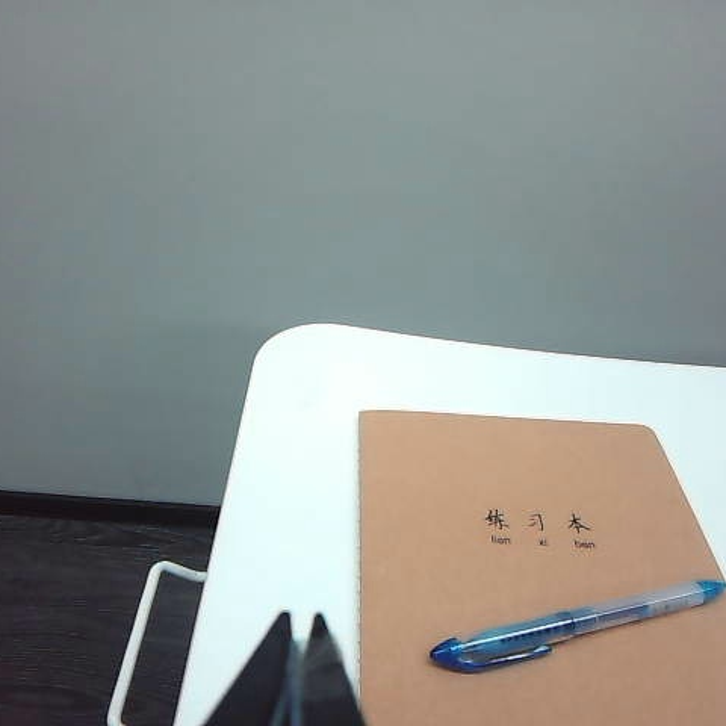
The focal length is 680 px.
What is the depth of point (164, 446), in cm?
107.3
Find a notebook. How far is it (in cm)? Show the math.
Position in the image: (498, 521)
Opposite edges: (360, 568), (719, 568)
Size in the image = 719 − 360 = 359 px
True size ≈ 17.9 cm
Distance = focal length × true size ÷ size in the image = 680 × 17.9 ÷ 359 = 33.9 cm
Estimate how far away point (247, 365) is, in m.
0.957
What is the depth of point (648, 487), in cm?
38.3
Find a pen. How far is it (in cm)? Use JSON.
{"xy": [522, 642], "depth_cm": 29.5}
